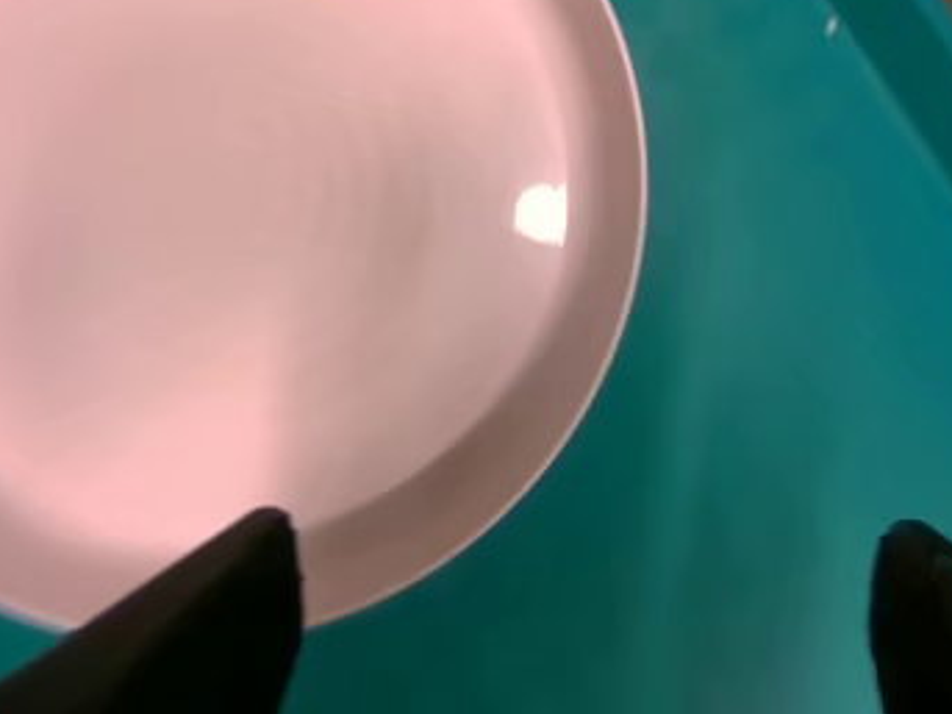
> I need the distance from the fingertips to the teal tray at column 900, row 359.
Approximately 13.3 cm
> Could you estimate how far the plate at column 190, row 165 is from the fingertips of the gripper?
Approximately 14.9 cm
